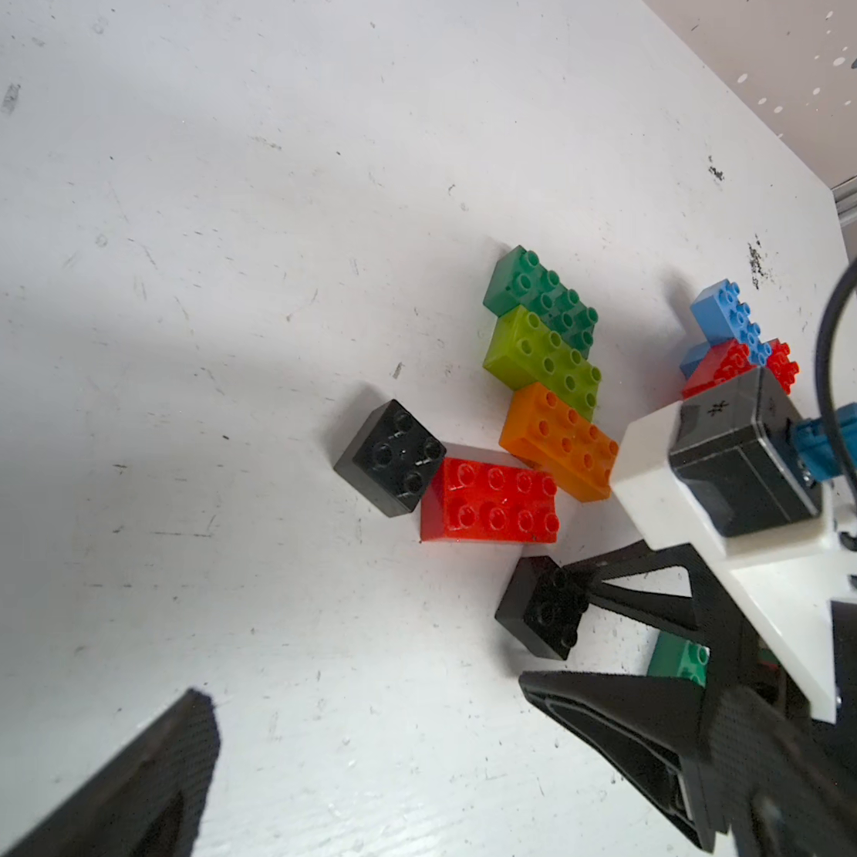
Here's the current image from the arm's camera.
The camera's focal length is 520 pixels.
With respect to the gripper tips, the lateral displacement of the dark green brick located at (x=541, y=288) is 4.2 centimetres to the right.
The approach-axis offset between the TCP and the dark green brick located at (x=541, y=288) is 21.7 centimetres.
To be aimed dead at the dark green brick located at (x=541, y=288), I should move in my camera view up.
